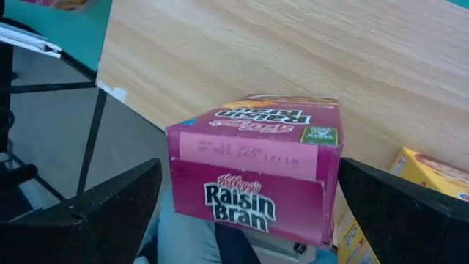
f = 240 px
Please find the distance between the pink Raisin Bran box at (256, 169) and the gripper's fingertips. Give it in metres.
It measures 0.016 m.
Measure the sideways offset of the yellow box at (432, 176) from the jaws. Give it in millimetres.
101 mm to the right to line up with the yellow box at (432, 176).
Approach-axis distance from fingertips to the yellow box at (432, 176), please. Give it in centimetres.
That'd be 2.1 cm.
